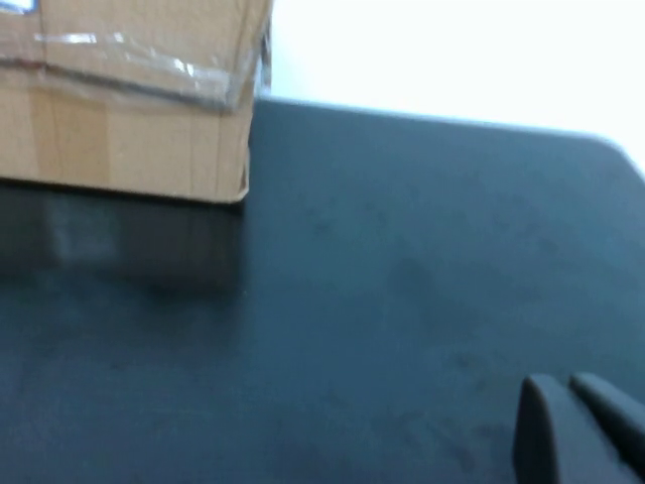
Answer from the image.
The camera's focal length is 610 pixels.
Query: Looking at this photo, what's the depth of the surface at (x=305, y=450)? A rough figure will do. Reply in plain English.
Result: The distance between the camera and the surface at (x=305, y=450) comes out to 30 centimetres.
Query: Looking at this photo, what's the depth of the surface at (x=604, y=242)? A rough figure will do. Reply in plain English.
Result: The distance between the camera and the surface at (x=604, y=242) comes out to 50 centimetres.
Query: Looking at this photo, what's the depth of the surface at (x=587, y=17)? A rough figure will do. Reply in plain English.
Result: The distance between the camera and the surface at (x=587, y=17) comes out to 59 centimetres.
Query: Looking at this photo, what's the depth of the surface at (x=57, y=466)? A rough figure will do. Reply in plain English.
Result: The distance between the camera and the surface at (x=57, y=466) comes out to 27 centimetres.
Query: Looking at this photo, what's the depth of the surface at (x=553, y=135)? A rough figure will do. Reply in plain English.
Result: The distance between the camera and the surface at (x=553, y=135) comes out to 63 centimetres.
Query: Looking at this photo, what's the depth of the surface at (x=362, y=337)? A rough figure will do. Reply in plain English.
Result: The distance between the camera and the surface at (x=362, y=337) comes out to 37 centimetres.
Query: Looking at this photo, what's the depth of the surface at (x=215, y=332)? A rough figure will do. Reply in plain English.
Result: The surface at (x=215, y=332) is at a depth of 35 centimetres.
